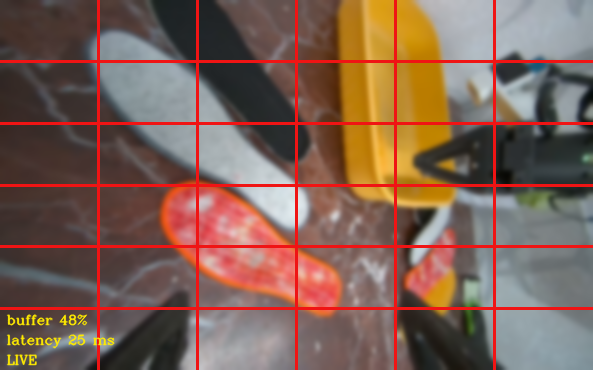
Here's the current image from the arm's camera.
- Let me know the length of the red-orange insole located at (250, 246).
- 9.0 inches
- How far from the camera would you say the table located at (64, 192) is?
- 6.1 inches
